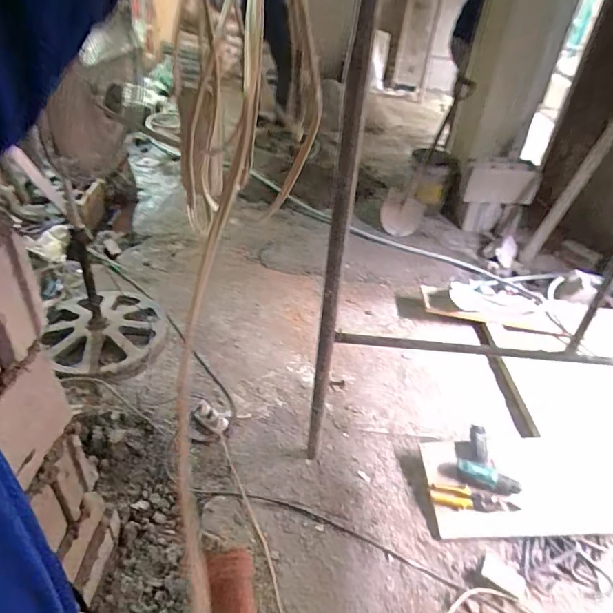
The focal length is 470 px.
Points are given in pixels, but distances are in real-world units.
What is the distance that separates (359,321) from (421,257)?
780 millimetres

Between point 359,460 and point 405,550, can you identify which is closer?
point 405,550

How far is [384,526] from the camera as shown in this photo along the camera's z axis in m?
1.293

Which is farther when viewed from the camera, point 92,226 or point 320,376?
point 92,226

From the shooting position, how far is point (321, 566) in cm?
119.3

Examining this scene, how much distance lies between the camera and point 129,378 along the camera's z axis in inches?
65.18

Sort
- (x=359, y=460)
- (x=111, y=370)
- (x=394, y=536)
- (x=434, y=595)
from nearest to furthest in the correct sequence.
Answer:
(x=434, y=595) → (x=394, y=536) → (x=359, y=460) → (x=111, y=370)

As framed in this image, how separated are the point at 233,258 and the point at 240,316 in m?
0.514

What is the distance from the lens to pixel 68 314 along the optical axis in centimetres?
187.6

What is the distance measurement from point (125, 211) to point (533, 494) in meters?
2.390

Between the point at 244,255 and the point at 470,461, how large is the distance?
5.060ft

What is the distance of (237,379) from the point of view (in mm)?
1669

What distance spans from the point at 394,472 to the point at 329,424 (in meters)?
0.253

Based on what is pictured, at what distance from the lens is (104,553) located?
1.124 meters

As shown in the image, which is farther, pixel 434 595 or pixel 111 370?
pixel 111 370

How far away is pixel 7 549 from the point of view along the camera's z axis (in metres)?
0.305

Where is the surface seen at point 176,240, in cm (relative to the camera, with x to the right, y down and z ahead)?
(-69.1, -35.3, 248.2)

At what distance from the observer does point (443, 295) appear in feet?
6.918

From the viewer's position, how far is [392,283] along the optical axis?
238.7 cm

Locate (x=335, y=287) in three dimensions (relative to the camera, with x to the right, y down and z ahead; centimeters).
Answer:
(6.5, -4.3, 105.2)

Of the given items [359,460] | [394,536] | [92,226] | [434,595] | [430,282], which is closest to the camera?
[434,595]

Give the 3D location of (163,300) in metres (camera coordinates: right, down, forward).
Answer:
(-0.617, -0.025, 2.013)

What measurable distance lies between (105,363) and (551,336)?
1.832 meters
